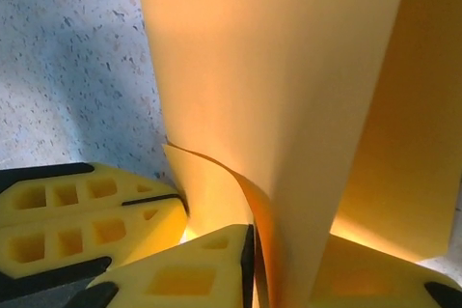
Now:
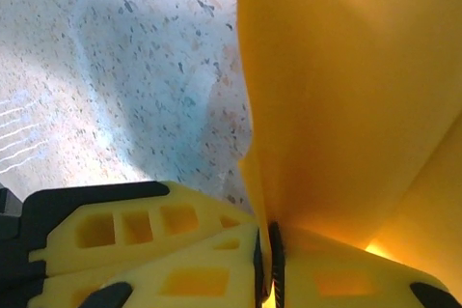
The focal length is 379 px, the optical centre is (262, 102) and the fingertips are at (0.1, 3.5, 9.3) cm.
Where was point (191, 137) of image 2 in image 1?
[122, 126]
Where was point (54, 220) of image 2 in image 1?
out of view
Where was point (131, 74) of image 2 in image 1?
[75, 79]
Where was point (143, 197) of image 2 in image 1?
[71, 174]
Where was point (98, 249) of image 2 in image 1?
[32, 210]
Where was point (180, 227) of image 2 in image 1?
[102, 193]
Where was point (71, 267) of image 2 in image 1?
[8, 223]
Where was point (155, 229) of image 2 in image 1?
[81, 195]
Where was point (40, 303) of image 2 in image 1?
out of view
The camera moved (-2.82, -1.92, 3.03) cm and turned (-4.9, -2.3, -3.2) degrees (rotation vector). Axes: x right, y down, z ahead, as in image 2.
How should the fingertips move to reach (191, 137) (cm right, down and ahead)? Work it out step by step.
Match in image 1: (122, 126)
Lens distortion: small
With the camera's turn undone = (122, 126) rotated by (4.9, 2.3, 3.2) degrees = (139, 86)
Disparity in x = 139 - 191 = -52 px
Pixels from centre = 139 - 262 = -123 px
Depth = (focal length * move right - pixels from centre * move ahead) / disparity = (379 * (-2.82) - (-123) * 3.03) / (-52) = (-1068.78 - (-372.69)) / (-52) = -696.09 / (-52) = 13.4 cm
Right of the camera = (x - centre x) * depth / focal length = (191 - 262) * 13.4 / 379 = -2.5 cm
Down from the camera = (y - centre y) * depth / focal length = (137 - 102) * 13.4 / 379 = 1.2 cm
Offset = (right, down, depth) - fingertips = (-2.5, 1.2, 13.4) - (0.1, 3.5, 9.3) = (-2.6, -2.3, 4.1) cm
Is that point where the fingertips would close? no
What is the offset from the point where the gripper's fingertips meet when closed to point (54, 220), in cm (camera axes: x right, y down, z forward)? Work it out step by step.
Match in image 1: out of view, so can't triangulate
Depth: about 10.2 cm
Right of the camera = (x - centre x) * depth / focal length = (54 - 262) * 10.2 / 379 = -5.6 cm
Down from the camera = (y - centre y) * depth / focal length = (220 - 102) * 10.2 / 379 = 3.2 cm
Offset = (right, down, depth) - fingertips = (-5.6, 3.2, 10.2) - (0.1, 3.5, 9.3) = (-5.7, -0.3, 0.9) cm
Is that point where the fingertips would close? no
